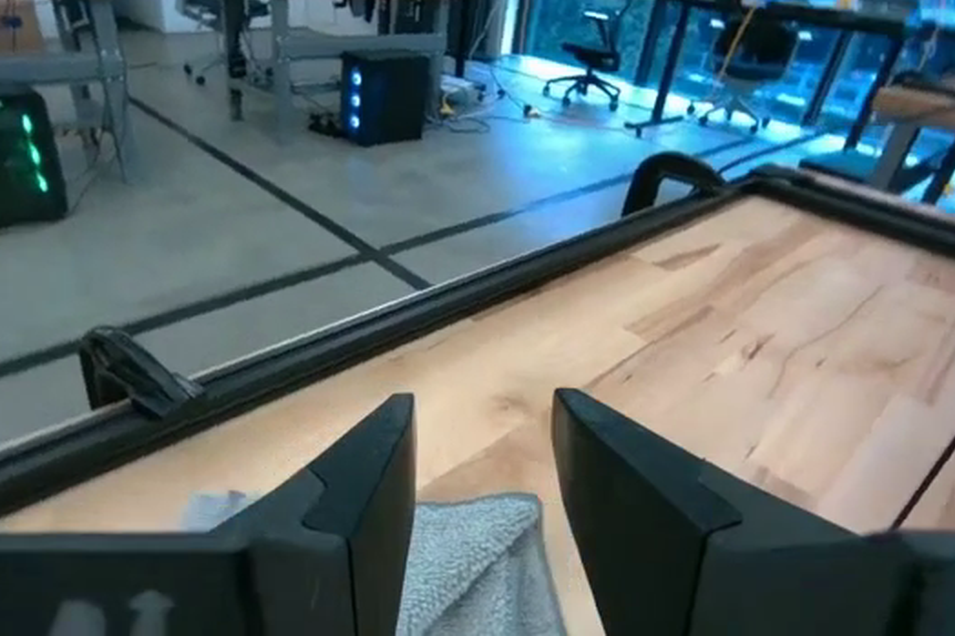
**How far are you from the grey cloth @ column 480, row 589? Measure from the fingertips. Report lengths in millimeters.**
142 mm

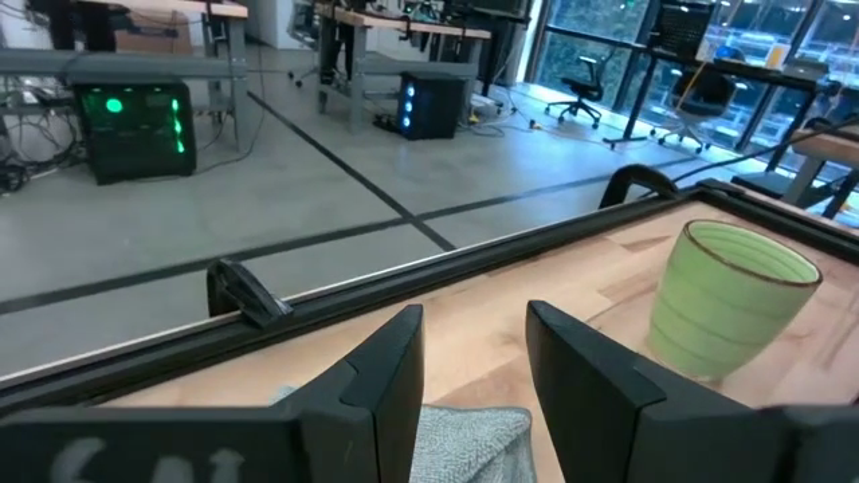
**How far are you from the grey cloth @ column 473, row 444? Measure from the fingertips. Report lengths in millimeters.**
151 mm

